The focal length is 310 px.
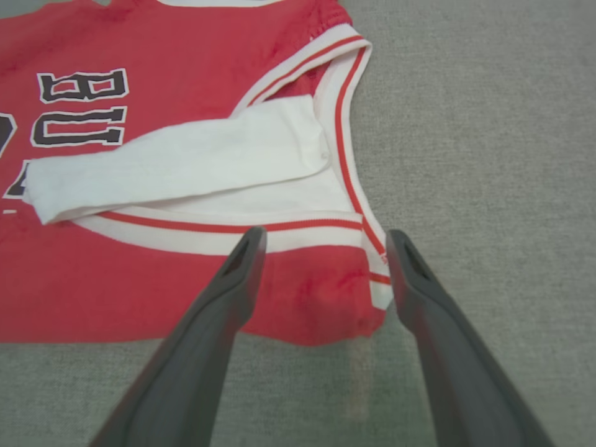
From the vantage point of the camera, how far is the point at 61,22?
0.700 ft

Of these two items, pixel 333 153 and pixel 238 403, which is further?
pixel 333 153

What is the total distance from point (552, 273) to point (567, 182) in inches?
1.87

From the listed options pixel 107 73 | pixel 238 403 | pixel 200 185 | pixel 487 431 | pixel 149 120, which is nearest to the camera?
pixel 487 431

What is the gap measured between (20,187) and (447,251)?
0.222 metres

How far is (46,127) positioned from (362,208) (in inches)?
7.46

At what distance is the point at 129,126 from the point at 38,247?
0.076 m

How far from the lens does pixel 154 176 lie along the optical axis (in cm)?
14.6

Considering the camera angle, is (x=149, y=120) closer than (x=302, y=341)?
No

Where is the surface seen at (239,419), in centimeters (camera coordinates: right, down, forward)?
(-2.3, 7.8, 12.2)

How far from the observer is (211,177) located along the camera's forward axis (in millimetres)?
145

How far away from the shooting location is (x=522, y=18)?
17.4 cm

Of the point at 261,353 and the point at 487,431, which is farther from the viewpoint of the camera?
the point at 261,353

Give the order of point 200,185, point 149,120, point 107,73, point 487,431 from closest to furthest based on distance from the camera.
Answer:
1. point 487,431
2. point 200,185
3. point 149,120
4. point 107,73

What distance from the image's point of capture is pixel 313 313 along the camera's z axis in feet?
0.415

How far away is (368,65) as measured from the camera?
17.3cm

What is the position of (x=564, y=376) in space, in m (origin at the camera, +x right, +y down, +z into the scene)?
(0.106, 0.062, 0.108)

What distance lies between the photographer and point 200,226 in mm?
144

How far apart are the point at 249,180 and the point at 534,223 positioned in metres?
0.134

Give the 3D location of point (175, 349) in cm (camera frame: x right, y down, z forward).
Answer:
(-2.6, 2.7, 6.7)

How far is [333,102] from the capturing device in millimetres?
160

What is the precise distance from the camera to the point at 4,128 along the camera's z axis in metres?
0.193

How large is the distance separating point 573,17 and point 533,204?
147 mm
